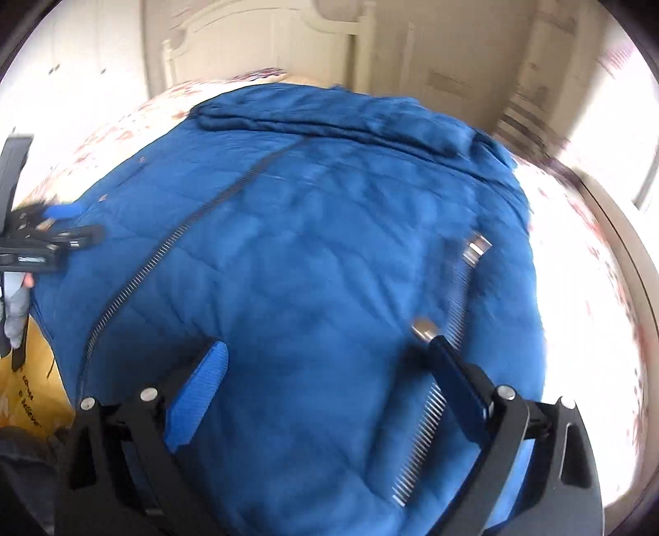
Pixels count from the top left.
- I'm trying to tell which is farther from the camera, point (255, 297) or point (242, 110). Reply in plain English.
- Point (242, 110) is deeper.
- How far would I have to move to get from point (118, 269) to point (431, 100) in a straight line? Reply in plain English.
- Close to 1279 mm.
- Estimate the distance that separates point (359, 398) and point (469, 412). Reply in plain English.
- Just about 49 mm.
- So is point (359, 398) further from the camera than 200 mm, would you say?
- no
- Please tell me whether point (431, 100) or point (494, 225) is farther from the camera. Reply in plain English.
- That would be point (431, 100).
- What's the z-distance of point (469, 412) from the camera? Reply in plain English.
- Somewhere near 67 mm.
- Tell me if point (118, 269) is beyond 80 mm from the camera.
- yes
- I'd like to know the distance between point (255, 297) and point (494, 225). Reply in plain English.
- About 195 mm, straight-line.
